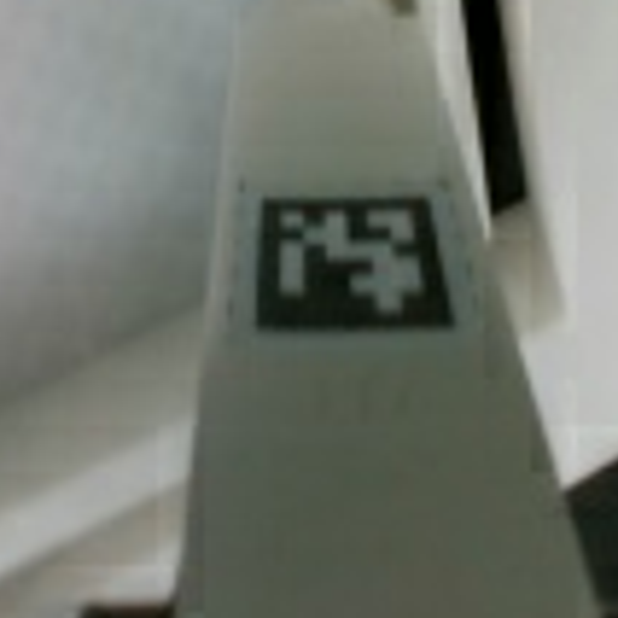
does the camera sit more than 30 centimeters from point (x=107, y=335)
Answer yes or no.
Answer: no
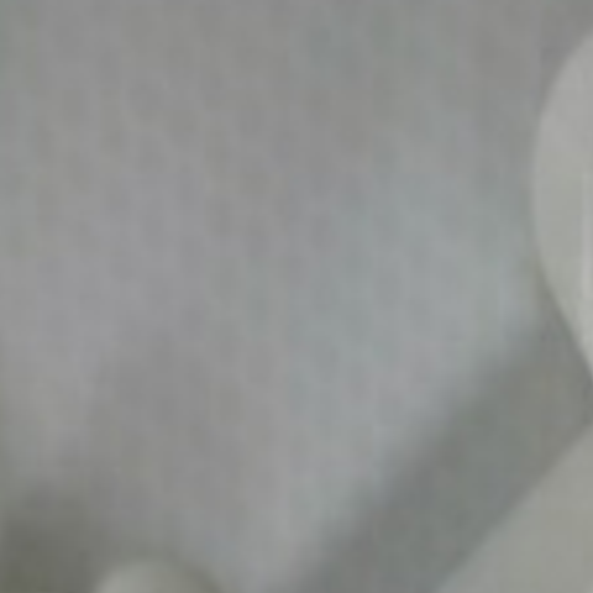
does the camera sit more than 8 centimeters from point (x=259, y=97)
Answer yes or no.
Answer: yes
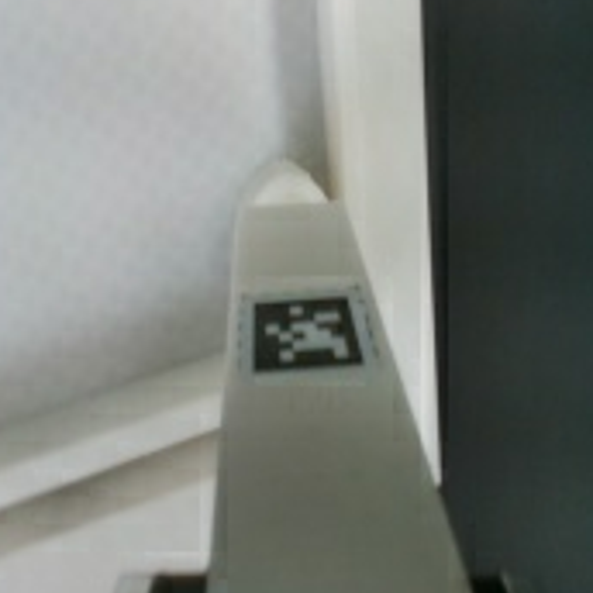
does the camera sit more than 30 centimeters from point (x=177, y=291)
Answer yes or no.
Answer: no
